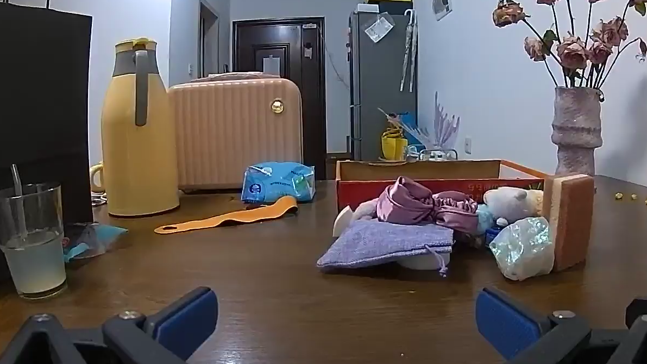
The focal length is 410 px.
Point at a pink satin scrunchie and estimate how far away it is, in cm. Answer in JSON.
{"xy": [405, 202], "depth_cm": 43.5}
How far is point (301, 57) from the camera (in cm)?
494.7
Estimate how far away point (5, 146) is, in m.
0.329
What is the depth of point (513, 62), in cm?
163.8
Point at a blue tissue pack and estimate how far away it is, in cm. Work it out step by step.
Pixel: (269, 182)
Opposite edges: (243, 182), (314, 182)
Size in pixels = 314 - 243 = 71 px
Physical size ≈ 13.3 cm
Depth = focal length * physical size / size in pixels = 410 * 13.3 / 71 = 76.8 cm
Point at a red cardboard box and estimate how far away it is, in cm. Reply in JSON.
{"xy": [360, 182], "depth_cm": 55.5}
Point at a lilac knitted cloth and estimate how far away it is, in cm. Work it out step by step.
Pixel: (366, 244)
Opposite edges: (330, 247), (453, 232)
Size in pixels = sqrt((453 - 330)^2 + (247 - 232)^2) = 124 px
Physical size ≈ 12.7 cm
Depth = focal length * physical size / size in pixels = 410 * 12.7 / 124 = 42.0 cm
